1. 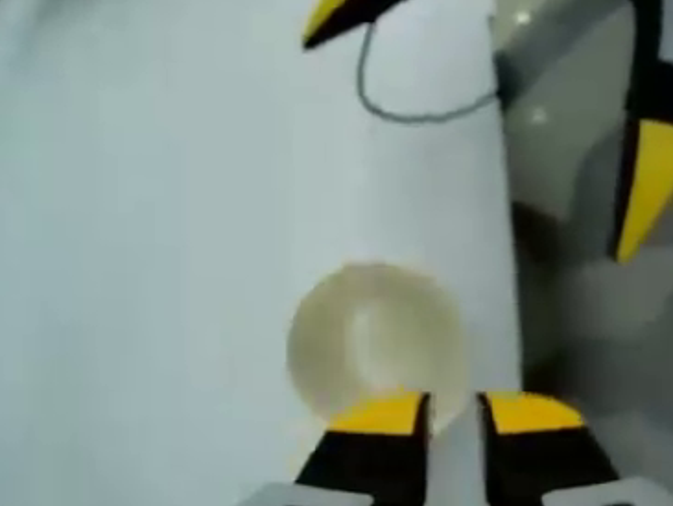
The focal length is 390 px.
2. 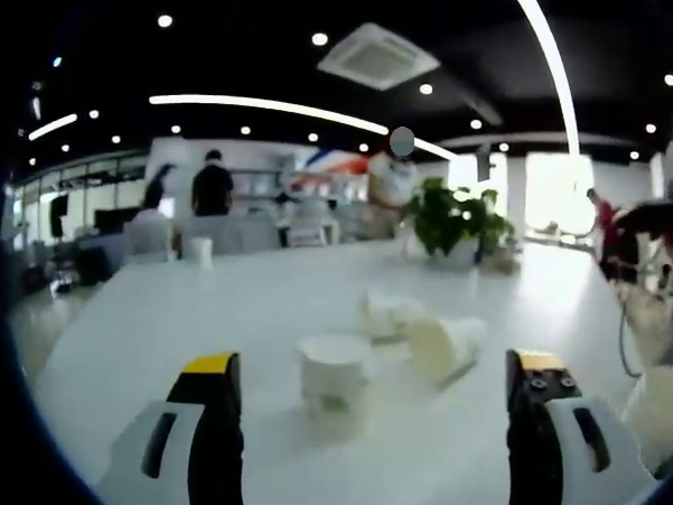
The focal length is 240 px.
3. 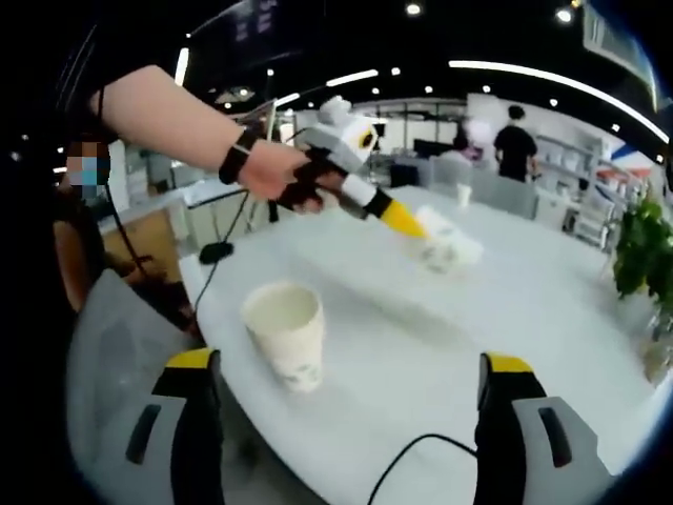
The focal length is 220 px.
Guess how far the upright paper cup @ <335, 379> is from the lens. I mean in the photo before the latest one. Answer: 14.8 cm
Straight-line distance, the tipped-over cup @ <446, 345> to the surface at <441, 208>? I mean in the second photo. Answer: 53.2 cm
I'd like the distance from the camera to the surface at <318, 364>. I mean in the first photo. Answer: 16.6 cm
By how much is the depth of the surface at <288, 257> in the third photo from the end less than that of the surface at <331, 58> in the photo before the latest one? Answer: 153.2 cm
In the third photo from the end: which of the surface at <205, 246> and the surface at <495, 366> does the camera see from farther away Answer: the surface at <205, 246>
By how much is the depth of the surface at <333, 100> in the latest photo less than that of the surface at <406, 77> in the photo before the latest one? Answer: 183.0 cm
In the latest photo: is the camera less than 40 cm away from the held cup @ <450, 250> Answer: yes
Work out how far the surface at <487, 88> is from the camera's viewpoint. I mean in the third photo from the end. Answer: 27.4 cm
